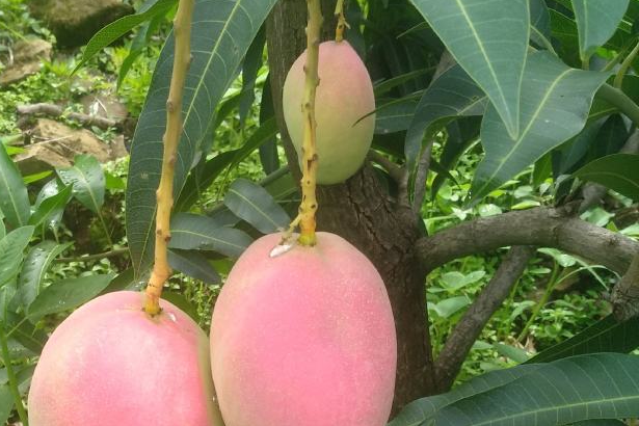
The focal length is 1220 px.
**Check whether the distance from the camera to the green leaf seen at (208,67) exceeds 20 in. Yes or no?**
Yes

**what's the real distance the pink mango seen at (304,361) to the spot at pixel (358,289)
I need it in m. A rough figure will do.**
Approximately 0.05 m

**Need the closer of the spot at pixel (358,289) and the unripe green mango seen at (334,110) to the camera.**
The spot at pixel (358,289)

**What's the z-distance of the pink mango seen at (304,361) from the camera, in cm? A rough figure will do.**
Approximately 60 cm

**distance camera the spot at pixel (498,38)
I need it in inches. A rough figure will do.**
Approximately 22 in

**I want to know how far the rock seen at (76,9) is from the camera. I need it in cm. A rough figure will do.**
Approximately 230 cm

